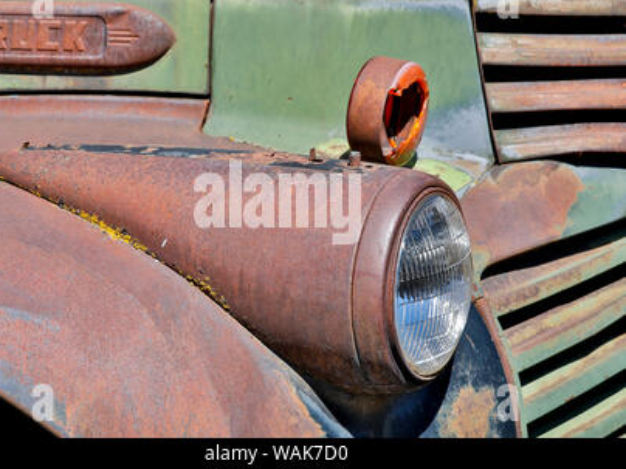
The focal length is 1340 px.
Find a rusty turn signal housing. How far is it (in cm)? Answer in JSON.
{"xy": [388, 110], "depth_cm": 132.4}
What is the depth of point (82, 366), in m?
1.05
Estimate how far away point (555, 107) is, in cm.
147.9
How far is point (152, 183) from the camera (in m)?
1.20
